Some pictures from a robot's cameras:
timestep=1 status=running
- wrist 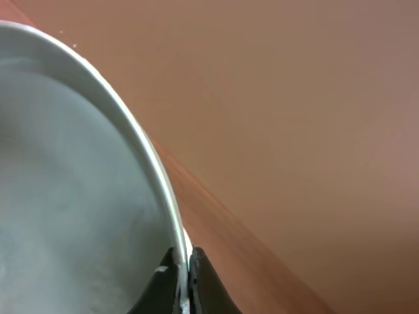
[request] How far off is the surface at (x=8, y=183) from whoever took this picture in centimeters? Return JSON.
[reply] {"result_cm": 12.1}
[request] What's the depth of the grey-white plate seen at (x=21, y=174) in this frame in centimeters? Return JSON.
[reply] {"result_cm": 11.8}
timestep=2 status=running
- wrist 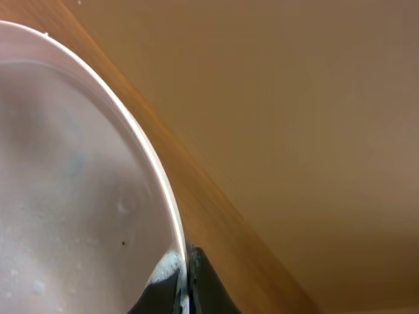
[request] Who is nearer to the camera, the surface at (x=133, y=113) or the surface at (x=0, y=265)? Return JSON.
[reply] {"result": "surface at (x=0, y=265)"}
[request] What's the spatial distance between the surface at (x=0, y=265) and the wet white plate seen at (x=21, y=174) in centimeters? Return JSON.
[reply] {"result_cm": 4.7}
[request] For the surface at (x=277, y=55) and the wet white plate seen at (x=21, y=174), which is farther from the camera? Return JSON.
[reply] {"result": "surface at (x=277, y=55)"}
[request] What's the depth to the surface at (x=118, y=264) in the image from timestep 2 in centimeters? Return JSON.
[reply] {"result_cm": 10.9}
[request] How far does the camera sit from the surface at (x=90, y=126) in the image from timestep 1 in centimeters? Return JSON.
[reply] {"result_cm": 10.3}
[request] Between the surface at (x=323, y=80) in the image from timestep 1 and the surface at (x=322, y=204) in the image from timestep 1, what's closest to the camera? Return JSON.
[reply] {"result": "surface at (x=323, y=80) in the image from timestep 1"}
